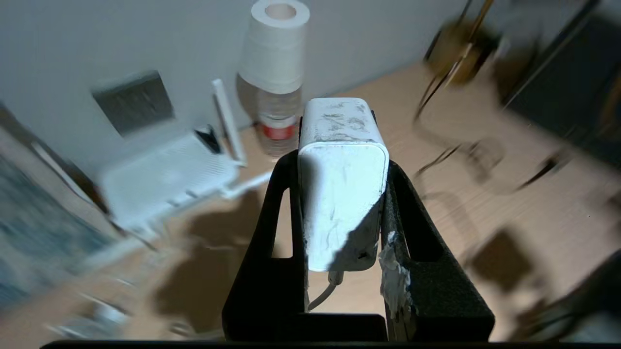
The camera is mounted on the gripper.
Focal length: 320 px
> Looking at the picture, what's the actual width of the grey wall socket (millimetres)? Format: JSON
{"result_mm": 92}
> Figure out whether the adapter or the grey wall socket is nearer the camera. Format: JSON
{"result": "adapter"}
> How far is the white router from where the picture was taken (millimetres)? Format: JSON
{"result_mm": 544}
